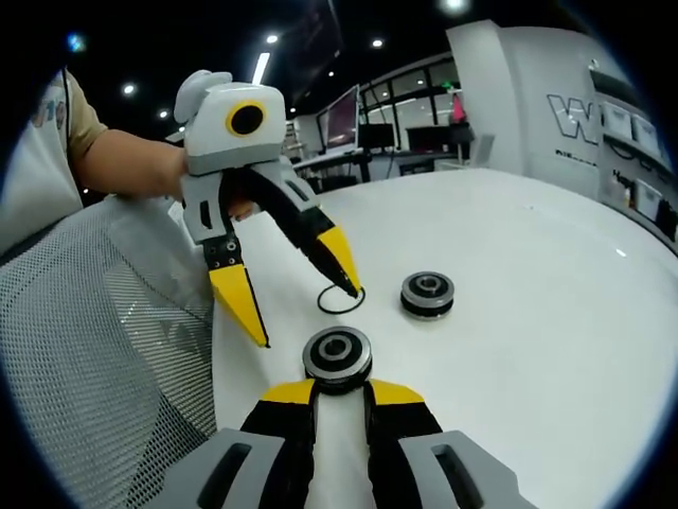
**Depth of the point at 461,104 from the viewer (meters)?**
It's 1.644m away.

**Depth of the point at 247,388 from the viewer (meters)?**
It's 0.126m away.

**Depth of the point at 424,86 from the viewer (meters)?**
It's 2.646m away.

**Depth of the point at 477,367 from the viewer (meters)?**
It's 0.113m away.

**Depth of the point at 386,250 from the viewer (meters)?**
It's 0.263m away.

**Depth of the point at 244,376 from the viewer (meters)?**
It's 0.134m away.

